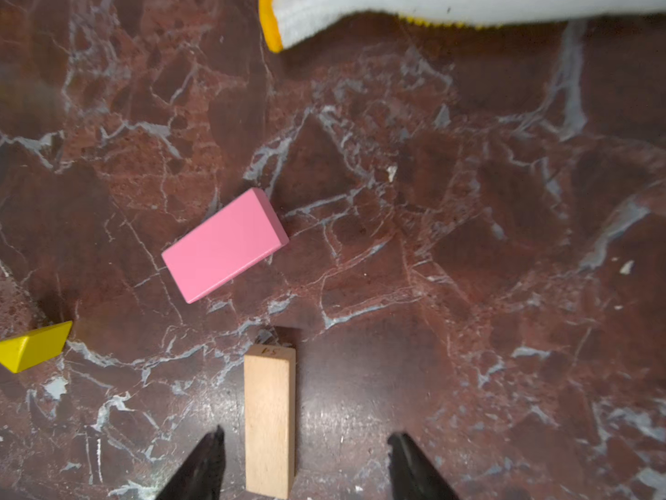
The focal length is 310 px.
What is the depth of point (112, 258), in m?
0.187
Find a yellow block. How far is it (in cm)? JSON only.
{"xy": [36, 346], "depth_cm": 18.5}
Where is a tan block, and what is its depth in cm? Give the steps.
Position in the image: (269, 362)
Endpoints: (269, 345), (269, 496)
Size in pixels = 496 - 345 = 151 px
Real size: about 7.7 cm
Distance from the camera = focal length * real size / size in pixels = 310 * 7.7 / 151 = 15.8 cm
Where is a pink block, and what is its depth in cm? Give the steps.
Position in the image: (242, 235)
Endpoints: (173, 276), (274, 212)
Size in pixels = sqrt((274 - 173)^2 + (276 - 212)^2) = 120 px
Real size: about 6.3 cm
Distance from the camera = focal length * real size / size in pixels = 310 * 6.3 / 120 = 16.3 cm
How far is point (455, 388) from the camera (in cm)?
15.2
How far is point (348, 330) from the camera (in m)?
0.161
